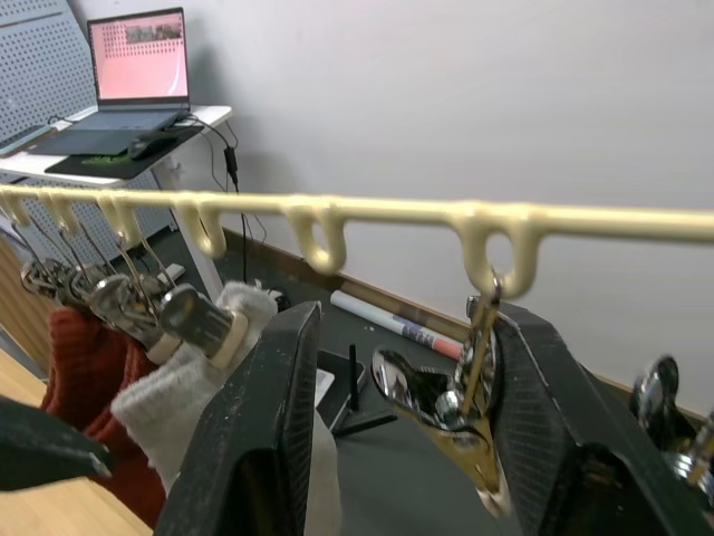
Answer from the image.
Pixel (x=311, y=28) is how far from the camera? 90.5 cm
How far does pixel (x=18, y=59) sit from pixel (x=161, y=178)? 65.1 cm
Camera distance of pixel (x=161, y=178)? 99.7 cm
From where this photo was taken, how far away is pixel (x=48, y=193)? 12.1 cm
How far does the camera sit from pixel (x=18, y=59)? 120.5 cm
Give the depth of pixel (x=59, y=214) relative to the camera. 12.7 cm
Give me the depth of pixel (x=160, y=131). 101.5 cm
Tell me the distance from the viewpoint to pixel (x=553, y=428). 6.3 cm
